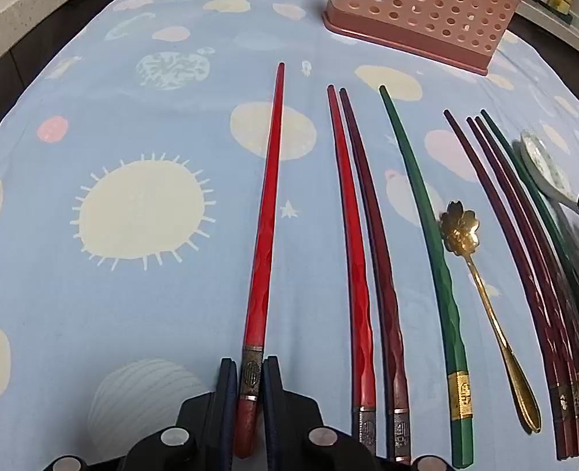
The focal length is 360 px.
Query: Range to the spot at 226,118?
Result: 0.196 meters, roughly.
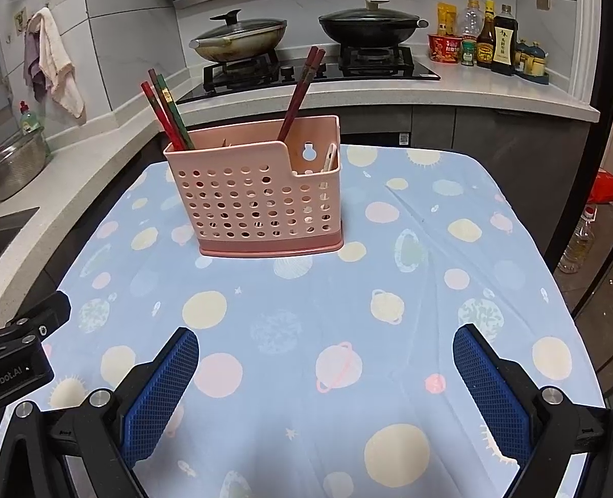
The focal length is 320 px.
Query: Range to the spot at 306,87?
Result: 0.282 meters, roughly.
